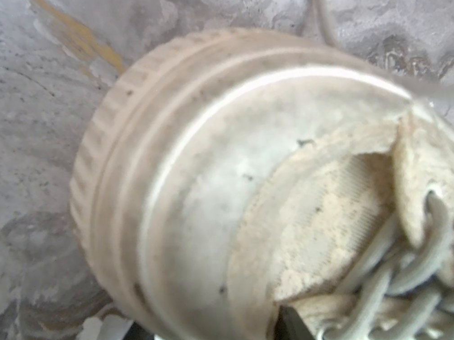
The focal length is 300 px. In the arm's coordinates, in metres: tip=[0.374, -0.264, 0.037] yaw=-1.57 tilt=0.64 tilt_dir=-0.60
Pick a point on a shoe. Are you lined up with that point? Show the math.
Shoe: pixel (384, 218)
Spot straight below the gripper: (215, 322)
Offset right in the picture: about 0.051 m
Offset up in the picture: about 0.029 m
Picture right, in the arm's axes = (cos(yaw), sin(yaw)) = (cos(-1.57), sin(-1.57)) = (0.001, -1.000)
Picture up, in the arm's axes = (-sin(yaw), cos(yaw)) = (1.000, 0.001)
Move = offset right * picture right + offset up * picture up = 0.051 * (0.001, -1.000) + 0.029 * (1.000, 0.001) = (0.029, -0.051) m
Goal = tip + move = (0.374, -0.264) + (0.029, -0.051) = (0.403, -0.315) m
Distance to move = sqrt(0.029^2 + (-0.051)^2) = 0.059 m
Lined up (within 0.02 m)? 0.059 >= 0.02, so no
